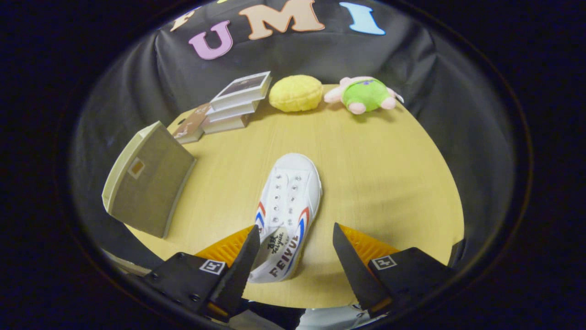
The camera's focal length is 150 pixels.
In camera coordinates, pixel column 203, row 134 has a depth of 45 centimetres.
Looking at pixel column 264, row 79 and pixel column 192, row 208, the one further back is pixel column 264, row 79.
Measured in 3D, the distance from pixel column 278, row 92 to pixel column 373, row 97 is 26 centimetres.
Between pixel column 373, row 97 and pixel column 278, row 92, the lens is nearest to pixel column 373, row 97.
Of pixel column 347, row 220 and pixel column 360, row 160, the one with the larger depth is pixel column 360, row 160.
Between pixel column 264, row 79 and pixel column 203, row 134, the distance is 31 centimetres.
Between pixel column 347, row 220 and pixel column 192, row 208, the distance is 33 centimetres.
